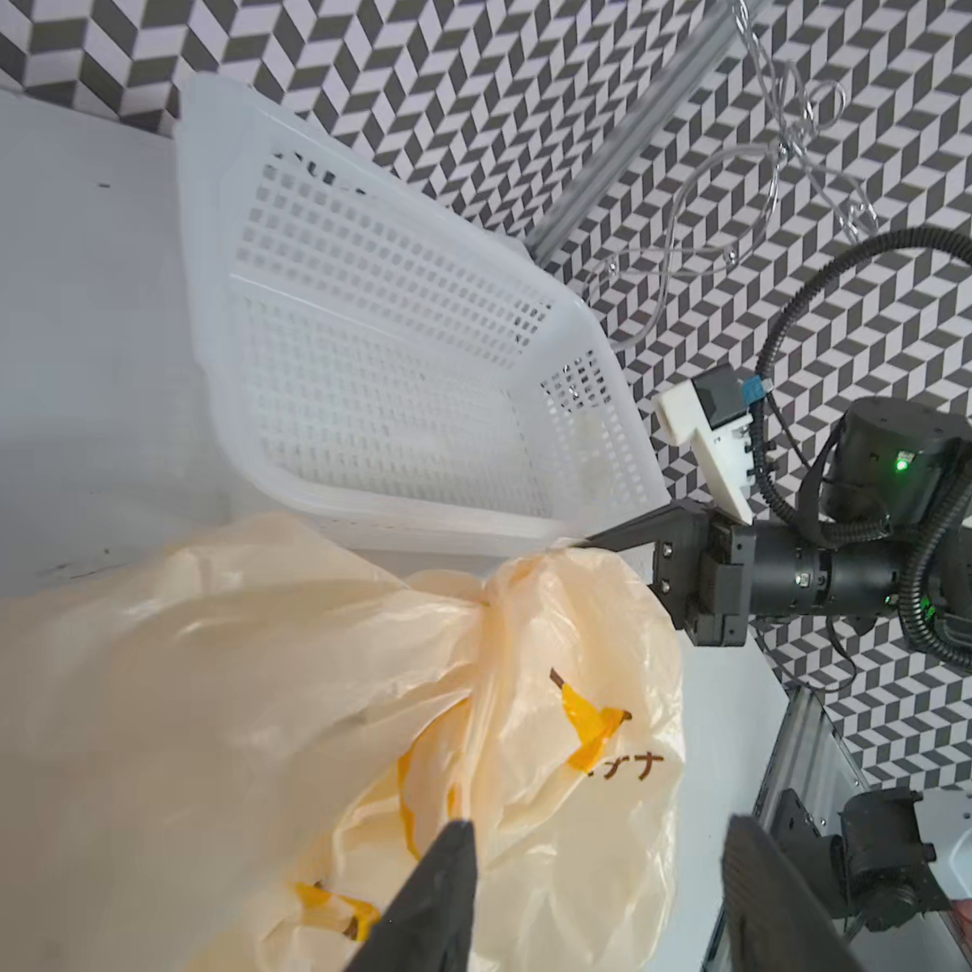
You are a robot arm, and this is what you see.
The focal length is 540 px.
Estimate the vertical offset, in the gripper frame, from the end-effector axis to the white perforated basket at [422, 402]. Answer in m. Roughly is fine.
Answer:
down 0.05
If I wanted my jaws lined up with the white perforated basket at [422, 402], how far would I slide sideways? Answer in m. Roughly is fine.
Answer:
left 0.12
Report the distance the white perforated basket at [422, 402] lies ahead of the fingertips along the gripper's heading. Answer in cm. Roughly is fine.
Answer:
42
